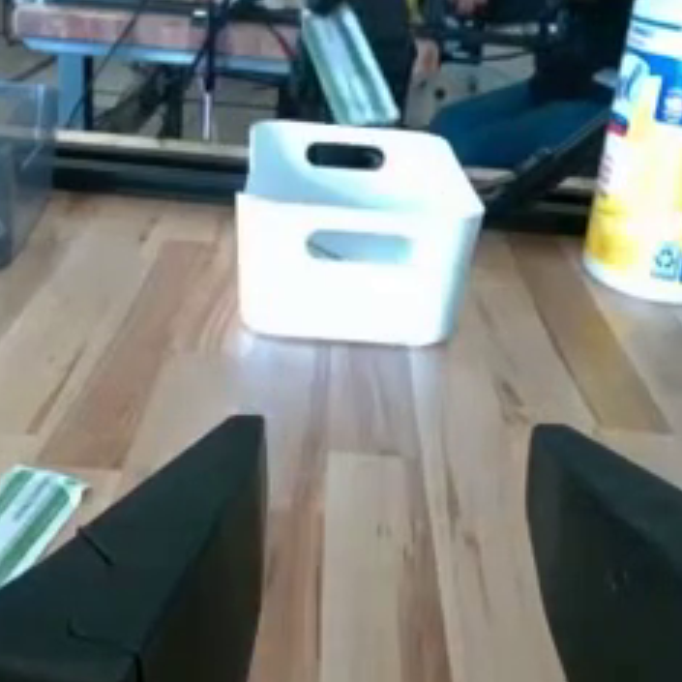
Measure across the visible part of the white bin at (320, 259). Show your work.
Physical span ≈ 12.7 cm
Opposite edges: (239, 225), (471, 244)
Span in the image = √((471 − 239)² + (244 − 225)²) = 233 px
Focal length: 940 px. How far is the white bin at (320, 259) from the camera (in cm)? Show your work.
Depth = focal length × physical span / span in the image = 940 × 12.7 / 233 = 51.2 cm
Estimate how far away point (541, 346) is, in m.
0.565
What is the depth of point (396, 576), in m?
0.360
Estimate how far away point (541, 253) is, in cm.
72.6
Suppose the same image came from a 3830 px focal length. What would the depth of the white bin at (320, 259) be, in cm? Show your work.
Depth = focal length × physical span / span in the image = 3830 × 12.7 / 233 = 208.8 cm
